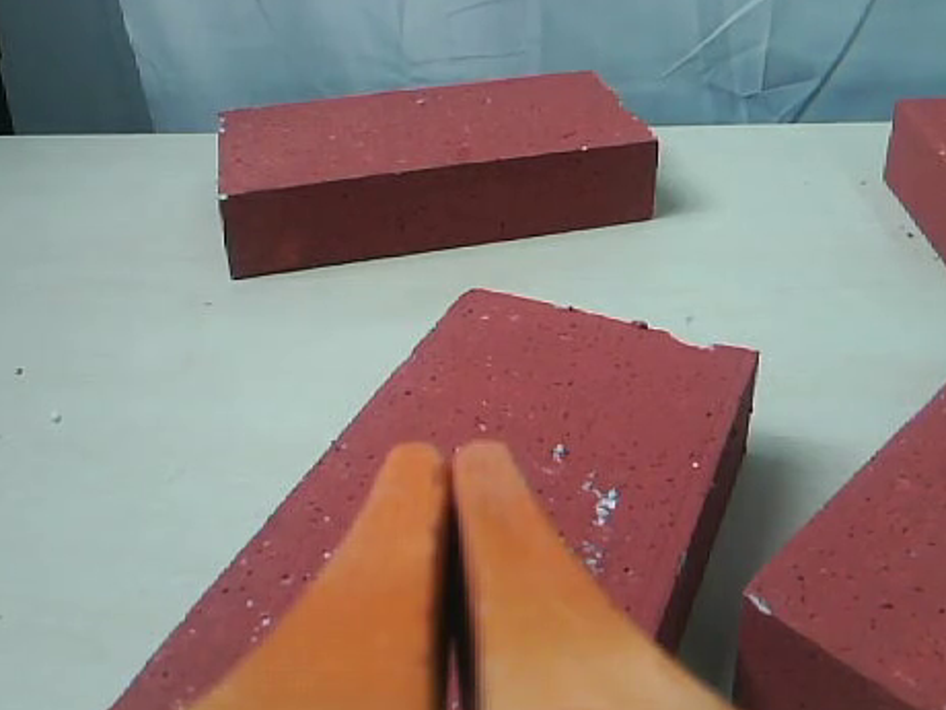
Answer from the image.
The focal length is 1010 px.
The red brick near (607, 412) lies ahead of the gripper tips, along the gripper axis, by 21 cm.
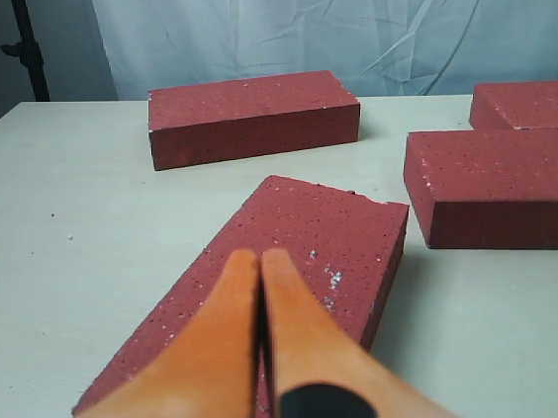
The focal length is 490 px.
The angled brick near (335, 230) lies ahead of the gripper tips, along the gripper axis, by 21 cm.
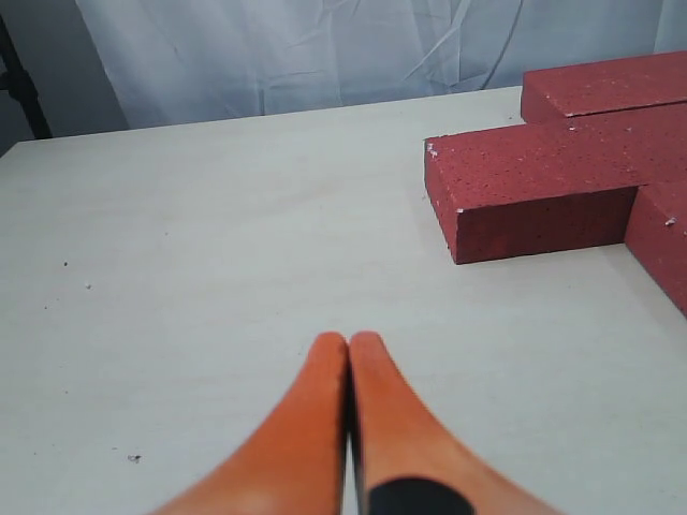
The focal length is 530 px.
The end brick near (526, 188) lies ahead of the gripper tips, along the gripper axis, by 28 cm.
